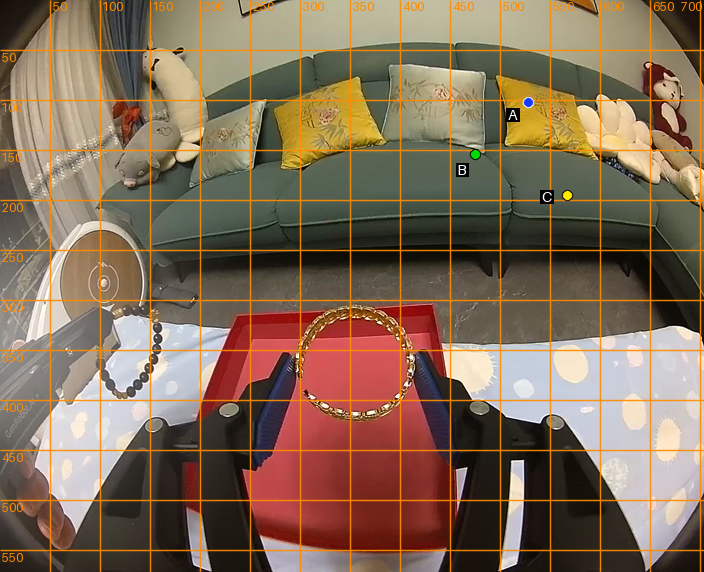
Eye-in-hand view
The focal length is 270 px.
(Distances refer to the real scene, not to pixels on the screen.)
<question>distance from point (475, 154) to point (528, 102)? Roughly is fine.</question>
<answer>roughly 17in</answer>
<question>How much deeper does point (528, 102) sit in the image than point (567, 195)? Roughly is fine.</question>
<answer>roughly 6in</answer>
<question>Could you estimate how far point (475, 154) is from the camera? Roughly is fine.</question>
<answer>roughly 30in</answer>
